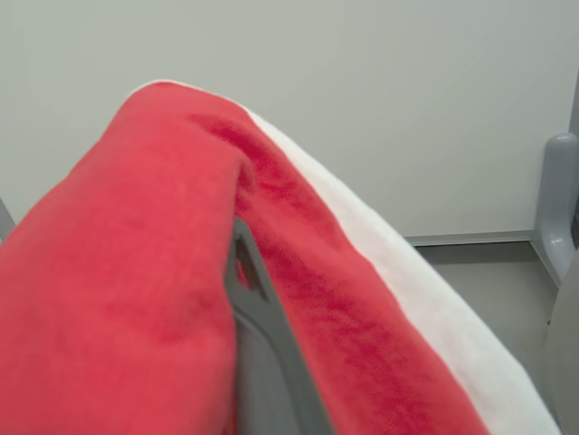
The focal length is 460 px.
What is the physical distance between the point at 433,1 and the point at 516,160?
26.2 centimetres

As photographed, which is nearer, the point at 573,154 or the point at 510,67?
the point at 510,67

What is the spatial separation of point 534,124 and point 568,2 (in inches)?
6.18

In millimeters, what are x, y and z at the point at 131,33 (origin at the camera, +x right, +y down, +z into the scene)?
(-224, -263, 620)

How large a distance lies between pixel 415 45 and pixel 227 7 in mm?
249

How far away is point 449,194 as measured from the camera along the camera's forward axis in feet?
2.441

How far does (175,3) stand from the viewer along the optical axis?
0.596m

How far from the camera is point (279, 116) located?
679 millimetres

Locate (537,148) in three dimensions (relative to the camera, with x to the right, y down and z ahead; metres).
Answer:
(0.341, -0.096, 0.692)

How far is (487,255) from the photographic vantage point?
33.66 inches

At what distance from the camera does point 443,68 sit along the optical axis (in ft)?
2.068

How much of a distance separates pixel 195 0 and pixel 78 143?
316mm

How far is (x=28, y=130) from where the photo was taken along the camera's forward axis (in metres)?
0.723

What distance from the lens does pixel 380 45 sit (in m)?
0.617

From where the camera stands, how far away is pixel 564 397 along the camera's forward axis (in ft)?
1.509

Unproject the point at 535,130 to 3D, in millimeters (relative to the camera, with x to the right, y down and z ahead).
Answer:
(331, -120, 675)

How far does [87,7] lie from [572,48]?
635 millimetres

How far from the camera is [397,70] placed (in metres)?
0.635

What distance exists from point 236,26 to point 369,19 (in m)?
0.171
